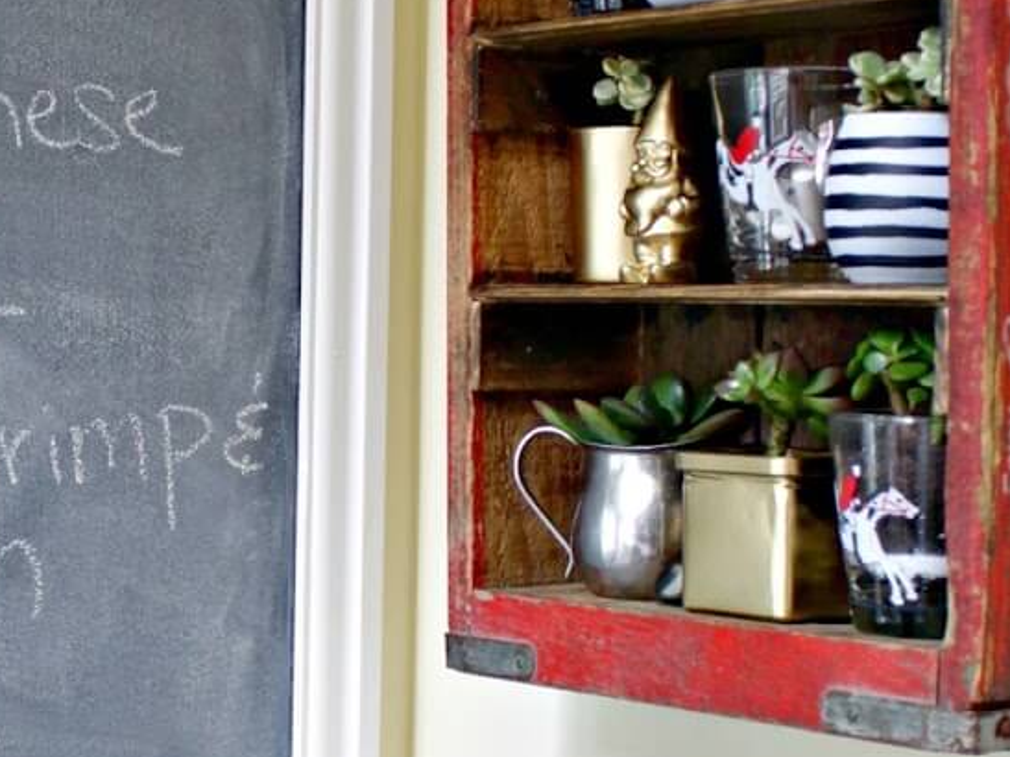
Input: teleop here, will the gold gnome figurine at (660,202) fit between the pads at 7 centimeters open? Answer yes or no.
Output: Yes.
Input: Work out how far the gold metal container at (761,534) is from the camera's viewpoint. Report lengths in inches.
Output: Roughly 55.8 inches.
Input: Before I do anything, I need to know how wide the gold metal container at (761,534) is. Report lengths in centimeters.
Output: The gold metal container at (761,534): about 6.2 centimeters.
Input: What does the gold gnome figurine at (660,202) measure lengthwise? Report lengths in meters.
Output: My estimate is 0.081 meters.
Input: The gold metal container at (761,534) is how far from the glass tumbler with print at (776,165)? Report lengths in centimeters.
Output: Around 14.1 centimeters.
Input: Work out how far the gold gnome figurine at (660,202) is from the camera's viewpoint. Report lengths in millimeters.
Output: I'd estimate 1490 millimeters.
